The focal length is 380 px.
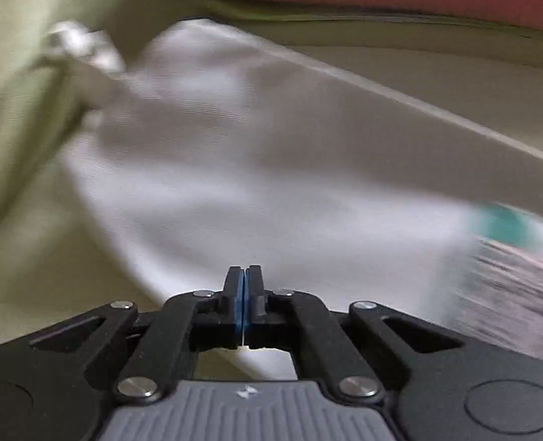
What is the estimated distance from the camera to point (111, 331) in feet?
0.264

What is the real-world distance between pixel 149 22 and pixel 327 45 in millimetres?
231

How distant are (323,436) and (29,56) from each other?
15.41 inches

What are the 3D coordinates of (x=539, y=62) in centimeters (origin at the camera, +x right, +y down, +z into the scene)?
(23.2, -12.8, 24.4)

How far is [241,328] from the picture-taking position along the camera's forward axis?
0.108 m

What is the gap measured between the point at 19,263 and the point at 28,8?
0.831 ft

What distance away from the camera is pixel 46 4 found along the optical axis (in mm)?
289

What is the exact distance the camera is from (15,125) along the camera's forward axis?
30.0 centimetres

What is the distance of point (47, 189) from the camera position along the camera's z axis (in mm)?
255

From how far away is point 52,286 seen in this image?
18.3 cm

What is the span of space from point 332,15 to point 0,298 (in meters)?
0.389

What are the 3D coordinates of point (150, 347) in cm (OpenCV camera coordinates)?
(-2.5, 2.7, 7.6)

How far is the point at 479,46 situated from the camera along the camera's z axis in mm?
273

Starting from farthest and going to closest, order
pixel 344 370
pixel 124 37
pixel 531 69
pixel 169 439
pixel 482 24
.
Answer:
pixel 124 37 → pixel 482 24 → pixel 531 69 → pixel 344 370 → pixel 169 439

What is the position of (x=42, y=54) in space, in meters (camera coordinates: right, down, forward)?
(-0.228, -0.163, 0.305)

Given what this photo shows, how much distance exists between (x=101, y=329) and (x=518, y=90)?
0.923 feet

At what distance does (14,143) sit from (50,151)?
0.051 meters

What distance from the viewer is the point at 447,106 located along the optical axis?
0.728ft

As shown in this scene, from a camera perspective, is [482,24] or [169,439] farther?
[482,24]

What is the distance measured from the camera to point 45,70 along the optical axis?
315 millimetres

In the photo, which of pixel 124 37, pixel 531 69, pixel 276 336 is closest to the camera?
pixel 276 336

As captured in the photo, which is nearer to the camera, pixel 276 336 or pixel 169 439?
pixel 169 439

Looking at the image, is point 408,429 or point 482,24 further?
point 482,24
